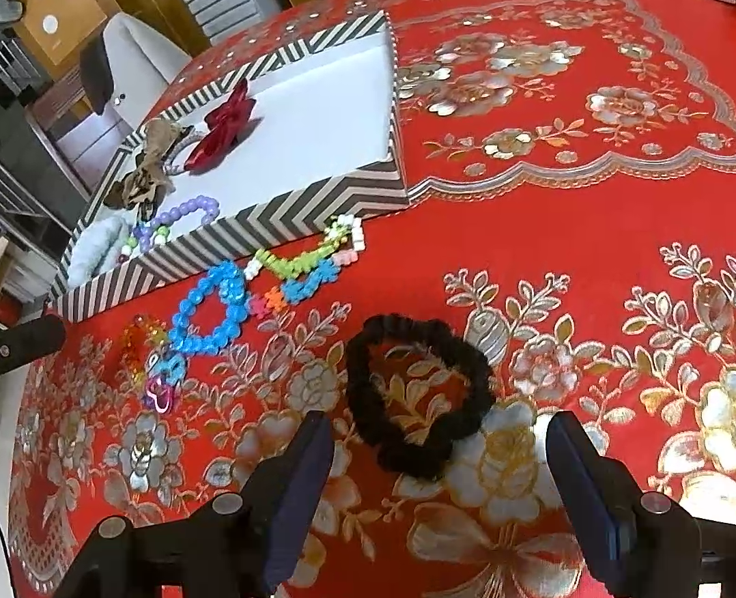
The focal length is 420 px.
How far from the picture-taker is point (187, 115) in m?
0.398

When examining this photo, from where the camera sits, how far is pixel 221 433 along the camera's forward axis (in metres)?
0.201

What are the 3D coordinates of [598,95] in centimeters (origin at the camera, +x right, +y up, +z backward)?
(14.4, 13.5, -22.1)

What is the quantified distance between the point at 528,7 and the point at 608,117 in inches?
8.03

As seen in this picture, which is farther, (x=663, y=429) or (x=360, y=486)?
(x=360, y=486)

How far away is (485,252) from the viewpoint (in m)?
0.193

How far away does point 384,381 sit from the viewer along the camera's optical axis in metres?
0.181

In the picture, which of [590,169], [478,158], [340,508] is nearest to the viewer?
[340,508]

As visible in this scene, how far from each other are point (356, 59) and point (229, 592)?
0.396 metres

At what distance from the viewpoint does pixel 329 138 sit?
0.941 ft

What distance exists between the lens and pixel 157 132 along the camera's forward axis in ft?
1.192

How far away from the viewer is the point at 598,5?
28.4cm

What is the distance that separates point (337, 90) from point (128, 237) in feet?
0.737

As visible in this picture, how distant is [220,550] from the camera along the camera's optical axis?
0.065m

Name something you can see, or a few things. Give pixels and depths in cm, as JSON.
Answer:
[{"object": "black scrunchie", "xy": [420, 395], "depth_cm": 17.1}, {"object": "worktop", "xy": [635, 252], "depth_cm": 16.3}]

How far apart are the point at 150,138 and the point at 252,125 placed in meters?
0.116

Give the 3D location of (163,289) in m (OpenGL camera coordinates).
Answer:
(-0.150, 0.008, -0.282)
